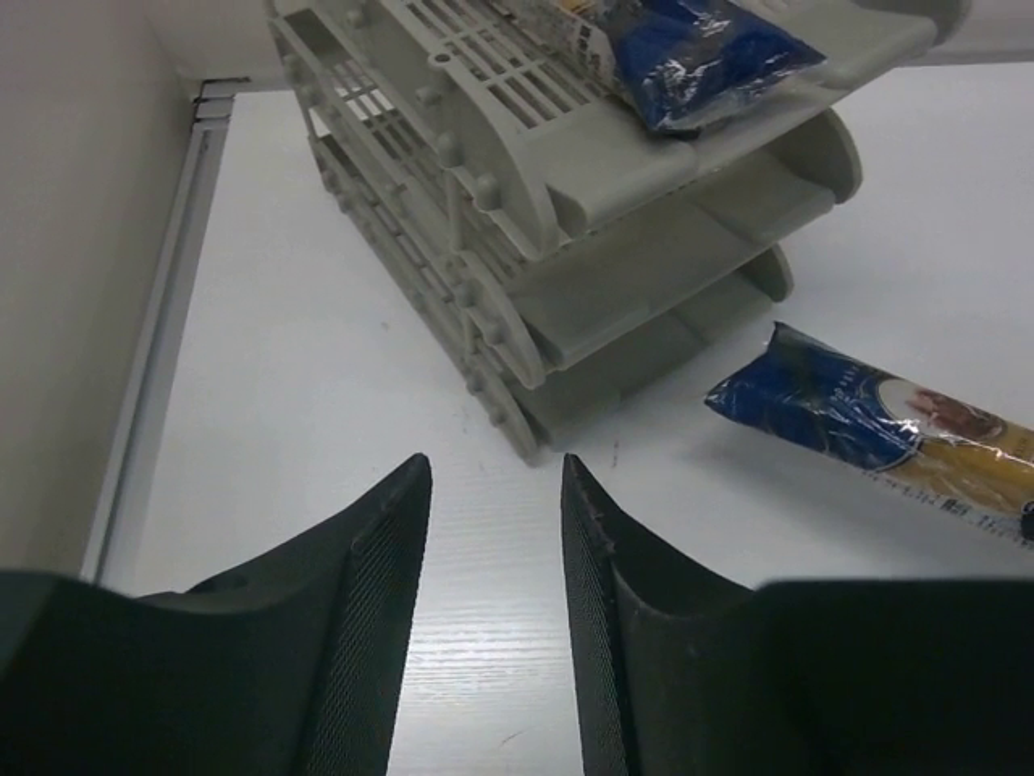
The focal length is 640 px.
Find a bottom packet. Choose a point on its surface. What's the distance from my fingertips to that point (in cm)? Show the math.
Where the fingertips would meet: at (491, 465), depth ≈ 14.9 cm
Bottom packet: at (942, 451), depth ≈ 29.7 cm
Forward = object depth - fingertip depth = 29.7 - 14.9 = 14.8 cm
Right of the fingertips ≈ 20.7 cm
Down from the fingertips ≈ 1.1 cm
Straight-line distance = sqrt(forward^2 + right^2 + down^2) = sqrt(14.8^2 + 20.7^2 + 1.1^2) = 25.5 cm
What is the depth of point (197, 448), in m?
0.435
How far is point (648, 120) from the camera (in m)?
0.249
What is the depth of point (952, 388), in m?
0.458
